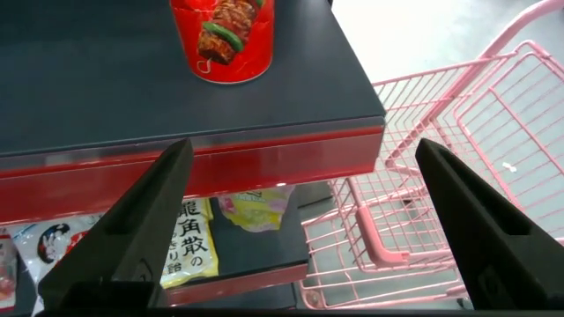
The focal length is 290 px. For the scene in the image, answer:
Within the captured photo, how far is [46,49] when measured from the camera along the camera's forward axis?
0.754ft

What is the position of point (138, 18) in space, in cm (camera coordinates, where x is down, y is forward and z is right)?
(-12.7, 26.2, -13.0)

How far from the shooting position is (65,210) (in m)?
0.20

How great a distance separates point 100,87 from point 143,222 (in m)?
0.18

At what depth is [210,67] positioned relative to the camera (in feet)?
0.69

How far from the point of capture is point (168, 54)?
23.6cm

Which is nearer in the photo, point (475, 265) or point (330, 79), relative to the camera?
point (475, 265)

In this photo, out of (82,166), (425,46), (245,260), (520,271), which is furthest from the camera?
(425,46)

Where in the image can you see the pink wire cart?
(382, 243)

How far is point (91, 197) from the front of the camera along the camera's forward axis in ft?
0.66

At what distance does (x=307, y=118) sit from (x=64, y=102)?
172mm

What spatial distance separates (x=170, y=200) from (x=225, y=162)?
0.11m

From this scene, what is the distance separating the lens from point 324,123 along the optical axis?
8.10 inches

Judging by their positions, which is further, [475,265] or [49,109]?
[49,109]

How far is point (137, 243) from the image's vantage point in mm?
73

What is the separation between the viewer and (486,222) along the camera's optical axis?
77 mm

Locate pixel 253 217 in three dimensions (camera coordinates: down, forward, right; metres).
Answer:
(0.115, 0.542, -0.052)

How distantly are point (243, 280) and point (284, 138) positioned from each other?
0.43m
